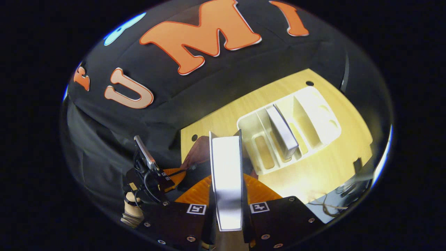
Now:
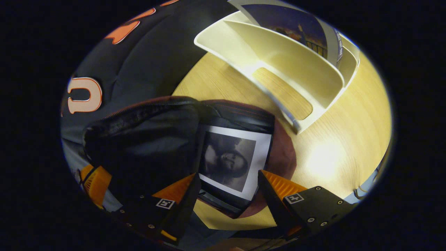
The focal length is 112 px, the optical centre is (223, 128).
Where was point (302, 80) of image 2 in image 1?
[277, 148]
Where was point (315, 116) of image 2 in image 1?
[274, 166]
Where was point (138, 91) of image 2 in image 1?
[180, 113]
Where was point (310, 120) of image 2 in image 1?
[270, 168]
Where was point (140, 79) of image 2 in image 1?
[185, 107]
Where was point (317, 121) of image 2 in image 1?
[274, 169]
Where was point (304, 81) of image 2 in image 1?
[277, 149]
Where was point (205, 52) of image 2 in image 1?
[234, 100]
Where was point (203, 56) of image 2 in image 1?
[231, 102]
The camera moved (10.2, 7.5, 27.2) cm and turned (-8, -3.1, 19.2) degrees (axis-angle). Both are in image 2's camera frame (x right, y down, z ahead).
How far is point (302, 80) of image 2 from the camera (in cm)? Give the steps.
Match in image 1: (277, 148)
Lens distortion: too large to triangulate
Depth ≈ 18.7 cm
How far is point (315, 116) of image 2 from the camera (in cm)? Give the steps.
Match in image 1: (274, 166)
Lens distortion: too large to triangulate
Depth ≈ 17.3 cm
